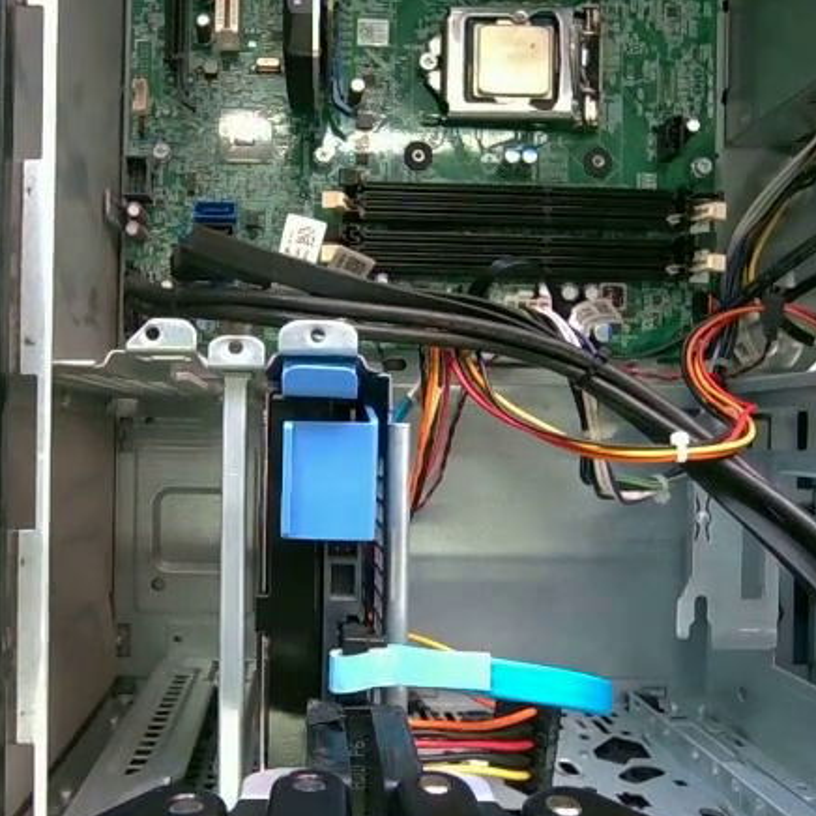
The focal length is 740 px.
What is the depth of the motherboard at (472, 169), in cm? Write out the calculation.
Physical span: about 24.2 cm
Edges: (126, 169), (715, 169)
Apparent span = 715 - 126 = 589 px
Depth = focal length * physical span / apparent span = 740 * 24.2 / 589 = 30.4 cm
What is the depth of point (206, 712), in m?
0.26
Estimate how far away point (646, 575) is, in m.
0.32
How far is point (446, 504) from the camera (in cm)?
32.0
